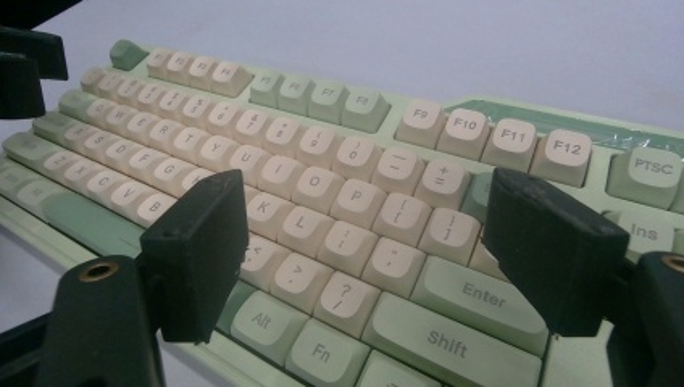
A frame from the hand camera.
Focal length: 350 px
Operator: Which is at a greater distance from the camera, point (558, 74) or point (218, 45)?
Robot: point (218, 45)
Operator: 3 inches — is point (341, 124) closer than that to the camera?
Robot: nope
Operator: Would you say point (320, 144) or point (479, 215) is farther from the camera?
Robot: point (320, 144)
